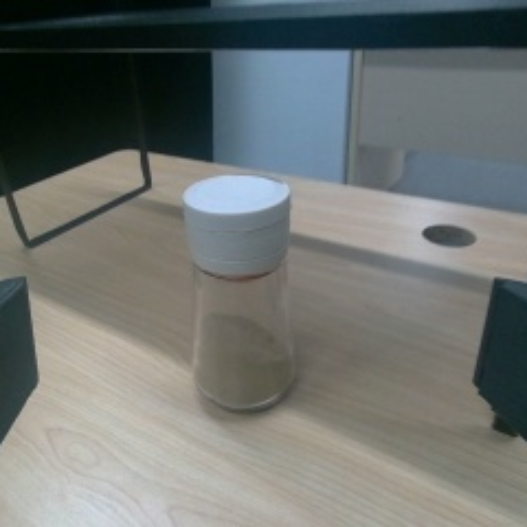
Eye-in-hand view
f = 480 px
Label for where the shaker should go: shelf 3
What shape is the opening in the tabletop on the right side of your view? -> The opening in the tabletop is round.
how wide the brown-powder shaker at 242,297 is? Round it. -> approximately 6 cm
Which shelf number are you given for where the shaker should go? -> The shaker should go on shelf 3.
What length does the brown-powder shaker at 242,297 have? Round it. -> approximately 16 cm
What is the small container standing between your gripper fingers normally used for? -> Holding and dispensing seasoning
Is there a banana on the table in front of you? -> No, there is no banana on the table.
